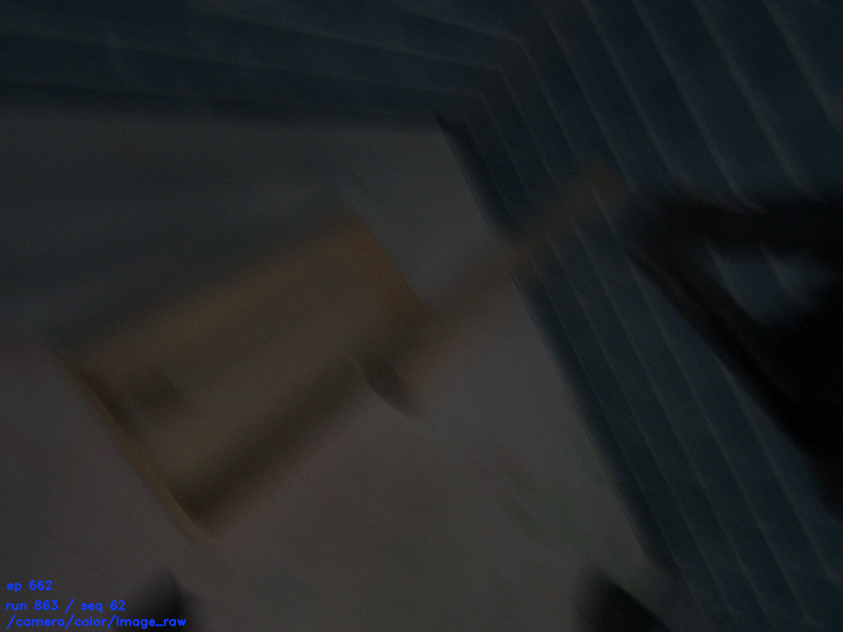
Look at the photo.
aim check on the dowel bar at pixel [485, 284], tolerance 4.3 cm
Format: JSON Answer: {"estimate": false}
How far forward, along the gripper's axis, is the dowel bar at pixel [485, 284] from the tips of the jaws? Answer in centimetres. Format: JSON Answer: {"estimate_cm": 10.7}
